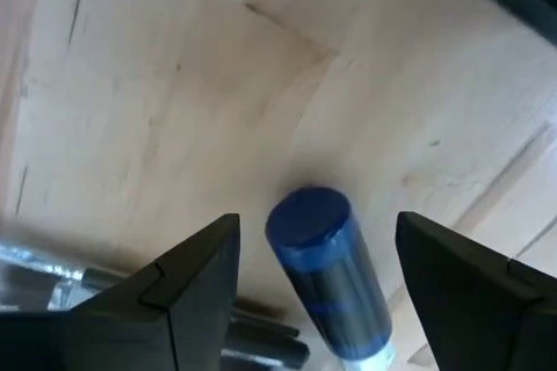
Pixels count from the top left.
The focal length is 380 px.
For the dark blue-capped paint tube, what's the left/right correction for the gripper (cm)? -> right 0.2
how about the dark blue-capped paint tube, up or down from the gripper axis in the gripper cam? -> down
